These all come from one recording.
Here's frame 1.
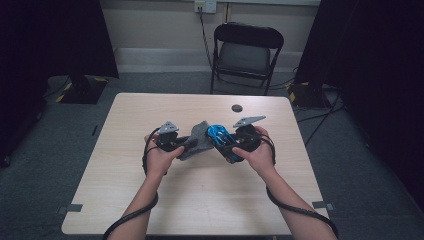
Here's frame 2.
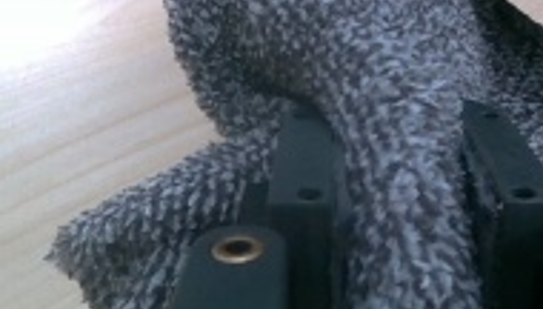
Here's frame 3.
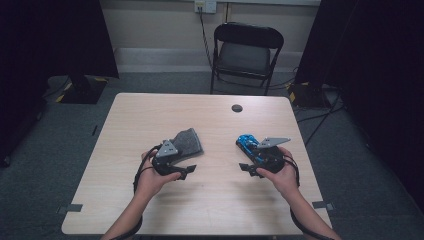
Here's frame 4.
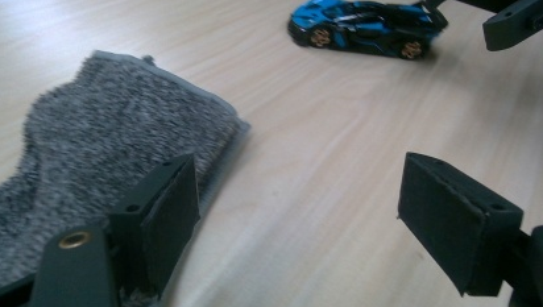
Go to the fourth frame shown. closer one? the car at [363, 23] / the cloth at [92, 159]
cloth
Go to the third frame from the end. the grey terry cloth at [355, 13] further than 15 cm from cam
No
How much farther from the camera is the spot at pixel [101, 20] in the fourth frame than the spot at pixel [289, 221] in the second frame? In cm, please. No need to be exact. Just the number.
21
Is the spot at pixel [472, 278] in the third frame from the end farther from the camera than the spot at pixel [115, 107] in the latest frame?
No
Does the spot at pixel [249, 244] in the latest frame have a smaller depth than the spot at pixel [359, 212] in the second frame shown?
No
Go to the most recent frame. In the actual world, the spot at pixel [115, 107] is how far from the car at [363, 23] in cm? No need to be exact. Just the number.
23
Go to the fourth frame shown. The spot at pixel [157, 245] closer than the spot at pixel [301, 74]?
Yes
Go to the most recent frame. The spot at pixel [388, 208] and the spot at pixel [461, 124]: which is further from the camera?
spot at pixel [461, 124]
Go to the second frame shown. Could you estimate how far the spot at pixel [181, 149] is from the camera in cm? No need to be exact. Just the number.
22
